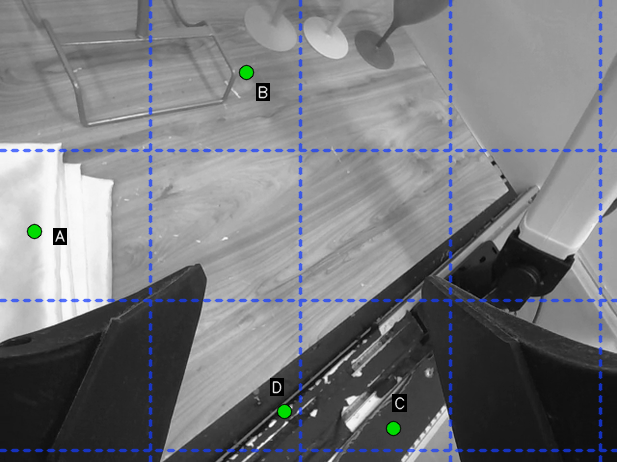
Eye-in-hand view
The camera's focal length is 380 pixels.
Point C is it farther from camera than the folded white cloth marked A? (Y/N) Y.
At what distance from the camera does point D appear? About 0.346 m.
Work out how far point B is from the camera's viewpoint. About 0.459 m.
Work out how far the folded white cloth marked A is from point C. About 0.372 m.
